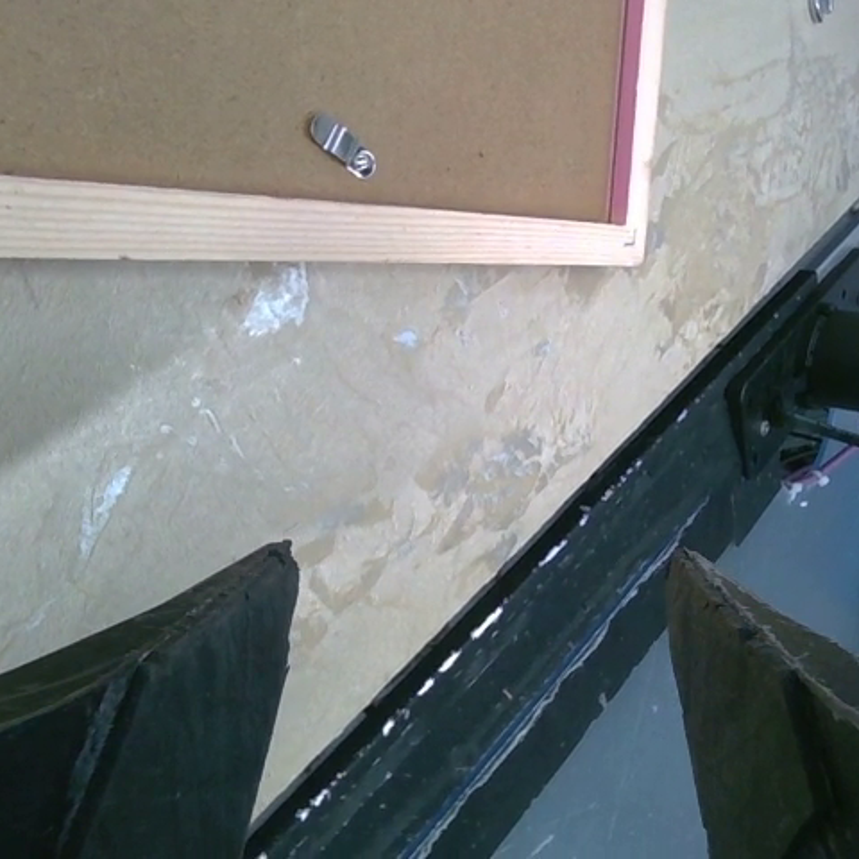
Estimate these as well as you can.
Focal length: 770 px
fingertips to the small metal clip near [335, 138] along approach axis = 111 millimetres
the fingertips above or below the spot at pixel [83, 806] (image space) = above
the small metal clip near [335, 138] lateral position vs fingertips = left: 41 millimetres
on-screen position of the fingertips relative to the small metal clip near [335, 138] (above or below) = below
